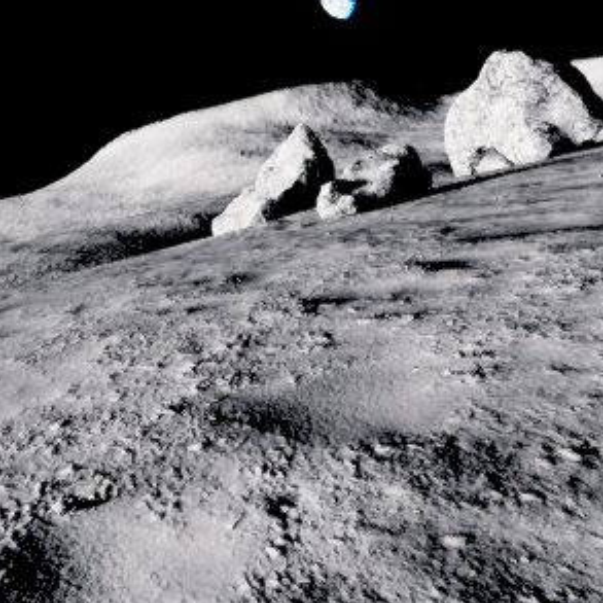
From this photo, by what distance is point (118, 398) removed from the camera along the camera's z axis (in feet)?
11.4

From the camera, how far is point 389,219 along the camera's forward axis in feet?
36.8

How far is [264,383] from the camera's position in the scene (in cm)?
322

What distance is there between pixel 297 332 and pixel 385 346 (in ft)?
2.63

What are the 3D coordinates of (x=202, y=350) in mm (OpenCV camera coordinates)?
(-625, 286, 4134)

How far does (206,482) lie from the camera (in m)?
2.30

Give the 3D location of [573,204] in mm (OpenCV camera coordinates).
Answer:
(2843, -1108, 7656)

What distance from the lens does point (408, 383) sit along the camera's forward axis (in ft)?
9.37

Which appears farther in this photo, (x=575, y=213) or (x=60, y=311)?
(x=60, y=311)

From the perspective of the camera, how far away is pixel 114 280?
397 inches

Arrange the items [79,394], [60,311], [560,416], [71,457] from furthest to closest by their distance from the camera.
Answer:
[60,311], [79,394], [71,457], [560,416]

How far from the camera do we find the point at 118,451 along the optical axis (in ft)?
8.90

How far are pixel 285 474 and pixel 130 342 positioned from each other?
2872 millimetres

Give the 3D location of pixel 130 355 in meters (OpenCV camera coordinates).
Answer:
(-1.16, 0.35, 4.44)

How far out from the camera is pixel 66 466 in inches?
105

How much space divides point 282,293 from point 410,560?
3.97 m

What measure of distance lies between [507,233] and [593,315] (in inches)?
125

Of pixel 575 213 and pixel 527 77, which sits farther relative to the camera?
pixel 527 77

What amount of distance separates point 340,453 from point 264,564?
1.94ft

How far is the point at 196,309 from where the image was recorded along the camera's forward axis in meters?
5.70

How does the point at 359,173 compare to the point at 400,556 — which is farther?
the point at 359,173

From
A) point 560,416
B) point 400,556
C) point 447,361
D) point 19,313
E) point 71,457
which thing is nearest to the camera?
point 400,556

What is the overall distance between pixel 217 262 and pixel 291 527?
7.89 meters
